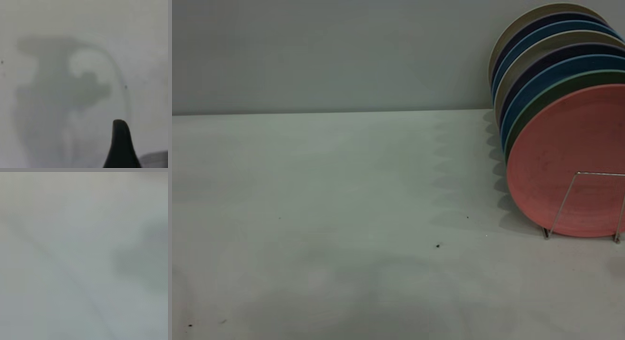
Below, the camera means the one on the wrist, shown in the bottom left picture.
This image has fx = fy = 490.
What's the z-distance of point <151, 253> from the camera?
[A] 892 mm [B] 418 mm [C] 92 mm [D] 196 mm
[B]
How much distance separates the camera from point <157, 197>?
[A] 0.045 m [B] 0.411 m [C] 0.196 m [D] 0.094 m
[B]
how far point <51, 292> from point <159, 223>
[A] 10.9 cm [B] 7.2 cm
[A]
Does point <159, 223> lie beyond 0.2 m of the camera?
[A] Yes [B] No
[A]
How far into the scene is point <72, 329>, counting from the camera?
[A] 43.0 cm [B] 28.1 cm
[A]
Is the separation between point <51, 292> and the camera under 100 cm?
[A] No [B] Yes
[B]
